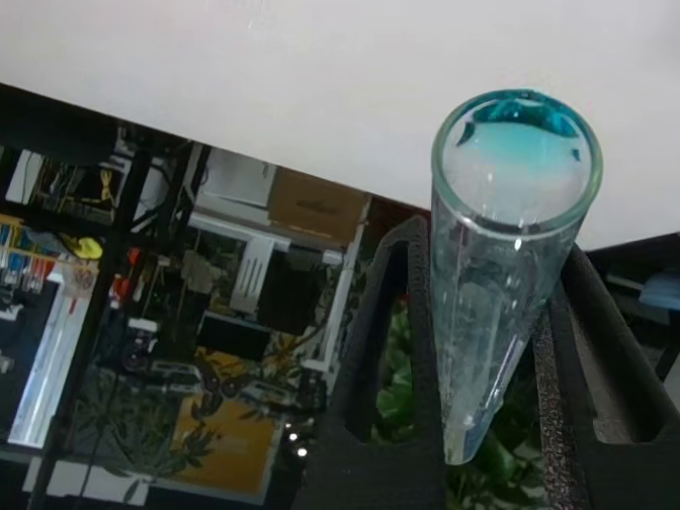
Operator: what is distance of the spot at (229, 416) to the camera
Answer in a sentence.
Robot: Its depth is about 149.5 inches.
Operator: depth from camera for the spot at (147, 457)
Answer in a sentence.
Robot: The spot at (147, 457) sits about 147.1 inches away.
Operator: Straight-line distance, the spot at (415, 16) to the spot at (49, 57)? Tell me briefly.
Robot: ~9.8 inches
